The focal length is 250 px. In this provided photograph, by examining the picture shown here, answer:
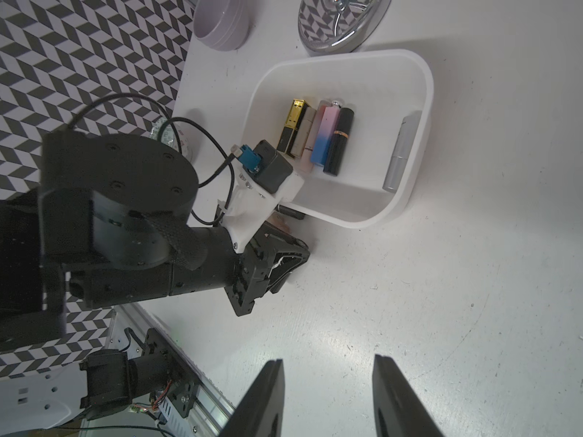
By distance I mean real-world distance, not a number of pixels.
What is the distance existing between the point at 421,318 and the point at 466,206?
0.115 meters

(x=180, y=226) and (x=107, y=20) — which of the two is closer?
(x=180, y=226)

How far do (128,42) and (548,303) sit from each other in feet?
2.737

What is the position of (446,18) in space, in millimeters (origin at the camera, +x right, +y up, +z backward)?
(176, 212, -270)

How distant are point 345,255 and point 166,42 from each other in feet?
2.259

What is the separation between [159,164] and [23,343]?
0.462 ft

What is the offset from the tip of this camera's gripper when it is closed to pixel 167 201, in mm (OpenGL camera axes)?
(-78, 63, -52)

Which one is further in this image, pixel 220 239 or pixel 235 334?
pixel 235 334

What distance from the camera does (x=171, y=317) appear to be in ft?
1.664

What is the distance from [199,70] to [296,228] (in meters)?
0.463

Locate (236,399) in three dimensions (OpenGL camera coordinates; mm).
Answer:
(-83, -257, -369)

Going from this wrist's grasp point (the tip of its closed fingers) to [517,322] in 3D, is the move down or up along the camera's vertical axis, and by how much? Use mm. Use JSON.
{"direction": "down", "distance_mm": 29}

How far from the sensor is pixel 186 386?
0.422 metres

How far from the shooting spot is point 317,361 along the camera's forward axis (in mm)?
298

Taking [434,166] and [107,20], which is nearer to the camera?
[434,166]

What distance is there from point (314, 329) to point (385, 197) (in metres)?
0.178

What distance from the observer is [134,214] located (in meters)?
0.139

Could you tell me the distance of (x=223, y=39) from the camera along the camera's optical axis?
0.473 metres

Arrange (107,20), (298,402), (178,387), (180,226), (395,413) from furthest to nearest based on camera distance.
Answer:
(107,20) > (178,387) > (298,402) > (180,226) > (395,413)

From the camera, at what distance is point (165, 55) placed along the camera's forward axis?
0.660m

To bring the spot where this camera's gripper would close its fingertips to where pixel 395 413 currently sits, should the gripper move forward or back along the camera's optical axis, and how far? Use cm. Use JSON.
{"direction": "back", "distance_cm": 3.1}

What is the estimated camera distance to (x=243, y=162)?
221 mm

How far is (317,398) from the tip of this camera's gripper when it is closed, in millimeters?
251

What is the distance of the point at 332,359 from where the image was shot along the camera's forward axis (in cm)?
28.6

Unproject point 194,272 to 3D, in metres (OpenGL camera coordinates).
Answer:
(-0.084, -0.045, -0.221)

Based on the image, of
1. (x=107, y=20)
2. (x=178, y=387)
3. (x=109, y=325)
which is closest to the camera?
(x=178, y=387)

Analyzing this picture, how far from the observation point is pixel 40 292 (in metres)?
0.171
